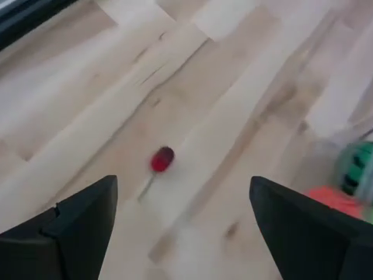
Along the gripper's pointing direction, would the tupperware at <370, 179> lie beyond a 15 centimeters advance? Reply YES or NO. NO
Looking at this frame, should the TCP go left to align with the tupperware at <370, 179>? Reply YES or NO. NO
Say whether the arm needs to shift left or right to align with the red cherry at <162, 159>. left
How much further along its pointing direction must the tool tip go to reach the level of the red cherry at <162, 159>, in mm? 109
